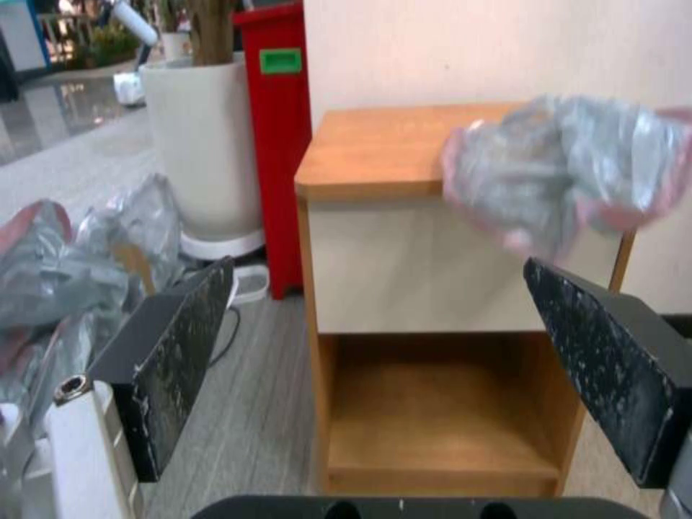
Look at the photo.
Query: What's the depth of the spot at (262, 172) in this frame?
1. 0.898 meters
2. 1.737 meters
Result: 1
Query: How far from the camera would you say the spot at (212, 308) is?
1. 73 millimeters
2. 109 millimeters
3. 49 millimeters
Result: 2
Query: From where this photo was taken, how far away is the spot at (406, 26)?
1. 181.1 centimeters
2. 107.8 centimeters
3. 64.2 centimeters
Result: 3
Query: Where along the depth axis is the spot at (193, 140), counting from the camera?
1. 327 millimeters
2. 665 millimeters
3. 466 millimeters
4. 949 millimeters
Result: 4
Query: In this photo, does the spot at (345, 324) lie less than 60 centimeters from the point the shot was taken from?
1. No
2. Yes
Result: 2
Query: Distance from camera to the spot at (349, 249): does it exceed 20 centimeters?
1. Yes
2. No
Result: 1
